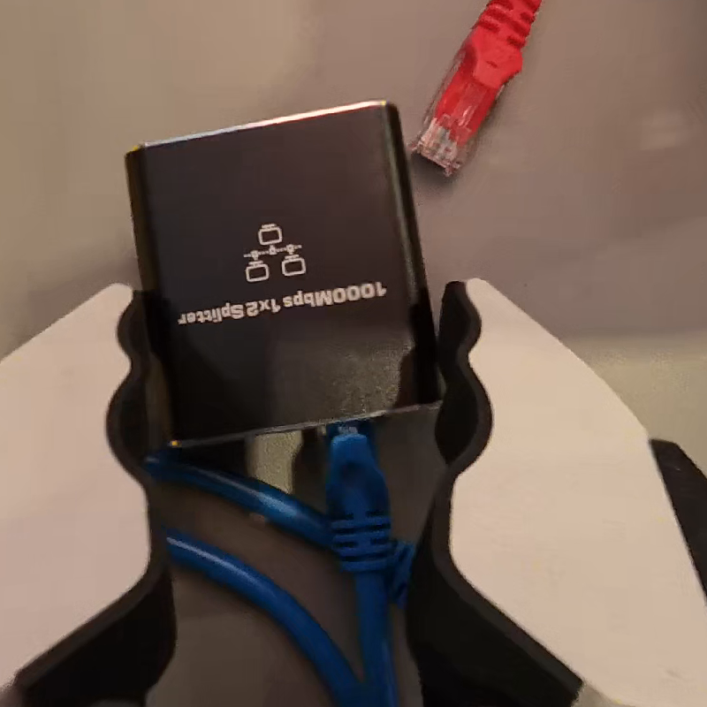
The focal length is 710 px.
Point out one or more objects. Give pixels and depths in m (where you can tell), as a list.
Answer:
- blue ethernet cord [353, 498]
- small black switch [275, 278]: 0.129 m

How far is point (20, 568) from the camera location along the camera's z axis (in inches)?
2.79

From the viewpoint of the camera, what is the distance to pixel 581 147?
15.6 centimetres

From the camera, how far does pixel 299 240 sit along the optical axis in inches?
5.09

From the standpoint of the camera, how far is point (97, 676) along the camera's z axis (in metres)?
0.067

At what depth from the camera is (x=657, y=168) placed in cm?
15.7
